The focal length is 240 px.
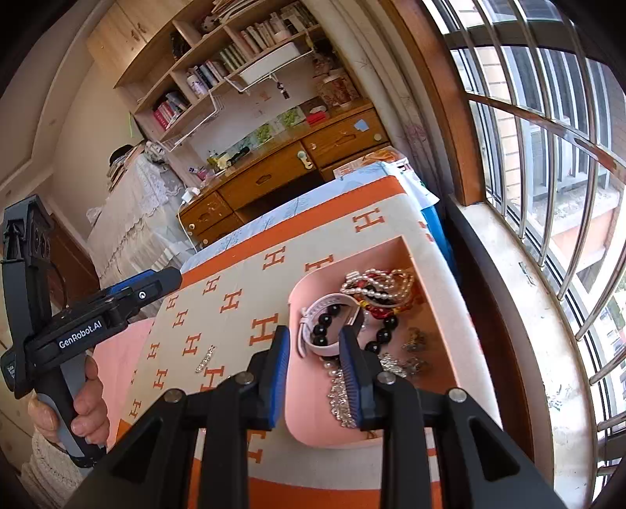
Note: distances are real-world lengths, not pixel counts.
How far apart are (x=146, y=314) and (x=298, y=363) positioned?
82.93 inches

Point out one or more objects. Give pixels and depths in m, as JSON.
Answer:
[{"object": "pink tray", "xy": [311, 411], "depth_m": 0.188}]

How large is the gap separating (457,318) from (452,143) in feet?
2.231

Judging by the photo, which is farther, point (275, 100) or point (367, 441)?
point (275, 100)

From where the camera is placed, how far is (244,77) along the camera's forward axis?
0.861 metres

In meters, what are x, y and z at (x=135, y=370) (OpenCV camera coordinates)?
(-0.443, 0.250, 0.431)

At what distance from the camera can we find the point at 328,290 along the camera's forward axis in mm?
272

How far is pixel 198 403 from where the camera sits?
68 mm

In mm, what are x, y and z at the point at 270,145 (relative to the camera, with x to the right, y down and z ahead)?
(-226, -639, 1103)

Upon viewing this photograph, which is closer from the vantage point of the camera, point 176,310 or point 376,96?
point 176,310

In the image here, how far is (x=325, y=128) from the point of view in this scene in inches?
33.72

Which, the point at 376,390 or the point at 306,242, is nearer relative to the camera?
the point at 376,390

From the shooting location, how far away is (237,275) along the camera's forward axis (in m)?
0.452

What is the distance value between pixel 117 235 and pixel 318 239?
5.981 ft

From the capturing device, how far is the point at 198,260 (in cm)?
64.7

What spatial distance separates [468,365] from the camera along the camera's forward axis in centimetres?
15.4

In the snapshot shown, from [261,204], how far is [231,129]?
664 mm

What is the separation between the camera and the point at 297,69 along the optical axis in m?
1.037
